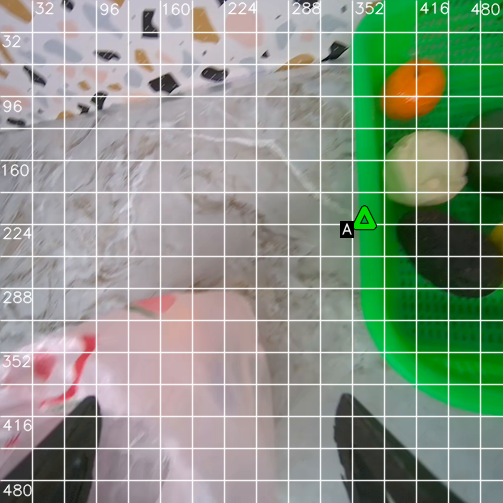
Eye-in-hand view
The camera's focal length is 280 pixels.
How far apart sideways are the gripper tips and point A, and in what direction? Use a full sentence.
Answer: Lining my fingers up with point A takes a sideways move of 12.3 cm to the right.
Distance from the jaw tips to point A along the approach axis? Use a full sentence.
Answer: The along-axis distance from the fingertips to point A works out to 15.7 cm.
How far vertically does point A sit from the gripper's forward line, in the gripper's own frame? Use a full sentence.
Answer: In the wrist camera image, the vertical offset of point A from the gripper's pointing line is 0.3 cm up.
